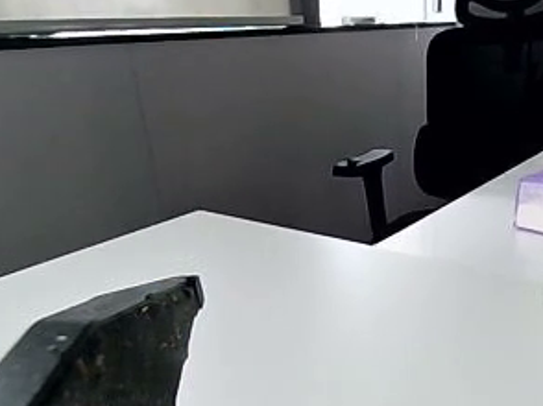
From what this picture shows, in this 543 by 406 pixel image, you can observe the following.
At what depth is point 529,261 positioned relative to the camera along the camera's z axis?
1.630 feet

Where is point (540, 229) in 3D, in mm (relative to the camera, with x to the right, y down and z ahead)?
(283, 27, 556)

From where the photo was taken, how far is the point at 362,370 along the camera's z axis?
35.8 cm

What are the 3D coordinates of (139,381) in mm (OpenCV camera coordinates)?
(-18, 25, 80)

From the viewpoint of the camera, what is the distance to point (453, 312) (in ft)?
1.36

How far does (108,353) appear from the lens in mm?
73

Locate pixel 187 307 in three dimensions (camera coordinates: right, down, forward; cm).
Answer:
(-1.4, 1.8, 9.9)

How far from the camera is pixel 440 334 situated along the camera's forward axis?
387 mm

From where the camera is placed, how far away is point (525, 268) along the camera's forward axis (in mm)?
484

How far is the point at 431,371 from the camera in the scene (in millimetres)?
346

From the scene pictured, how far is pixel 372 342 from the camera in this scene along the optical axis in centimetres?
39.0

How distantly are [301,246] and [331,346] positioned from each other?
0.20 metres

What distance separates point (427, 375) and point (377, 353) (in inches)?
1.67

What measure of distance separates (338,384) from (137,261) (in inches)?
12.13

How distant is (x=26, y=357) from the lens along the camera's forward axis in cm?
6.9
